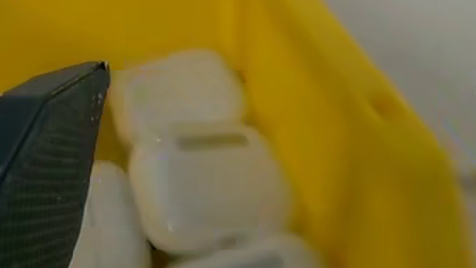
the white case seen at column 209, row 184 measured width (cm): 4.6
